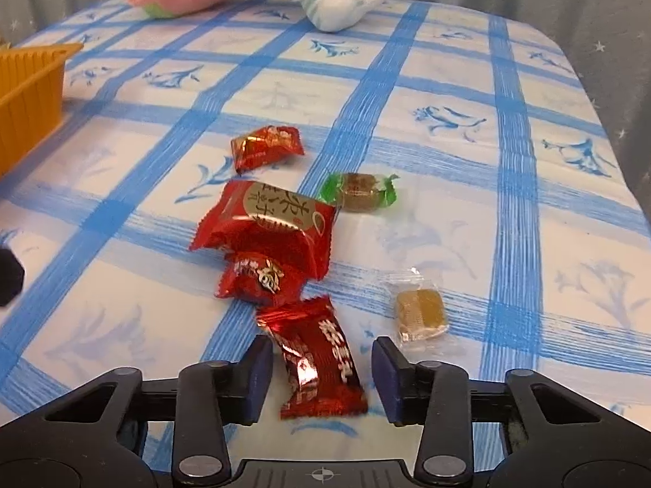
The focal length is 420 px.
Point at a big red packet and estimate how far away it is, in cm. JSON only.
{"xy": [270, 223], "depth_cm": 18.7}
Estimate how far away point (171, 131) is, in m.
0.290
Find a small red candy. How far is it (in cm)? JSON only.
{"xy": [257, 276], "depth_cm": 18.0}
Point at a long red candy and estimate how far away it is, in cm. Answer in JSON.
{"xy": [318, 371], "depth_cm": 15.3}
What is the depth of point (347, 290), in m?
0.196
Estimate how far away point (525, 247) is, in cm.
21.4
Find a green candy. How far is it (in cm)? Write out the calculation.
Pixel: (360, 190)
Edges: (319, 190), (396, 195)
Apparent size = √((396 - 319)² + (195 - 190)²) = 77 px
Actual size ≈ 4.3 cm
Depth = focal length × actual size / apparent size = 420 × 4.3 / 77 = 23.5 cm
